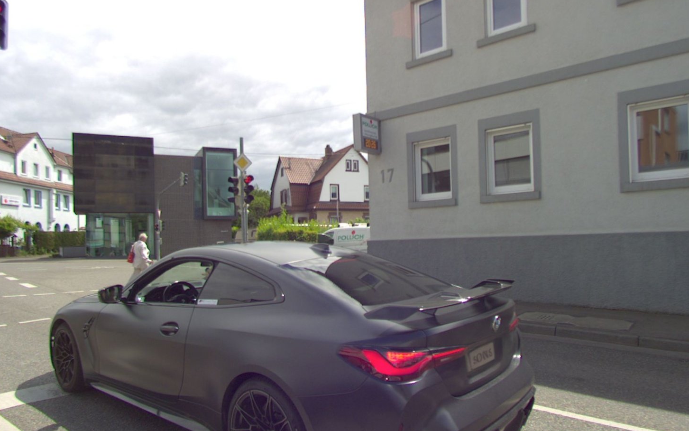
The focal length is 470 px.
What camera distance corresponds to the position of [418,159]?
10807mm

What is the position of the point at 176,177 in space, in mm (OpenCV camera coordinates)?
(-14600, -3170, 40253)

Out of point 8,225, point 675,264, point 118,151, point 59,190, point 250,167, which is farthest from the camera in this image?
point 59,190

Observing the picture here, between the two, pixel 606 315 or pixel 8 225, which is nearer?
pixel 606 315

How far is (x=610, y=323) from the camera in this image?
7355mm

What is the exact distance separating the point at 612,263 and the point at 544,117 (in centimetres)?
281

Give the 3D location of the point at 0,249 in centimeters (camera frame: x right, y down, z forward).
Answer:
(-3108, 297, 4068)

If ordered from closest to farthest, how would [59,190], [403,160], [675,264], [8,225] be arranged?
[675,264]
[403,160]
[8,225]
[59,190]

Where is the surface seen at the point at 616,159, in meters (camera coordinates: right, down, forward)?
(4.59, -0.92, 8.36)

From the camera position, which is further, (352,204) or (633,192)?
(352,204)

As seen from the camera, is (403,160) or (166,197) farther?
(166,197)

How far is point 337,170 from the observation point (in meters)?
46.7

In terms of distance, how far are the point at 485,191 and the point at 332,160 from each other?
133ft

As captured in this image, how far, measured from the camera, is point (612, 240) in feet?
27.2

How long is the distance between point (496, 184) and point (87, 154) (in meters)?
36.0

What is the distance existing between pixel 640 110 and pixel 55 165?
58.2 metres

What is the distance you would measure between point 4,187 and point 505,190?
50378 millimetres

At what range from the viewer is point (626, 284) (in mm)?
8145

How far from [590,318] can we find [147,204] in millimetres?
36964

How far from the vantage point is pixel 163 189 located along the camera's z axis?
130 feet

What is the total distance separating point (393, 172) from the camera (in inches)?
435

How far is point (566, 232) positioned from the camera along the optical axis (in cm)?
880

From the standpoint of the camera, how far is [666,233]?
7878 mm
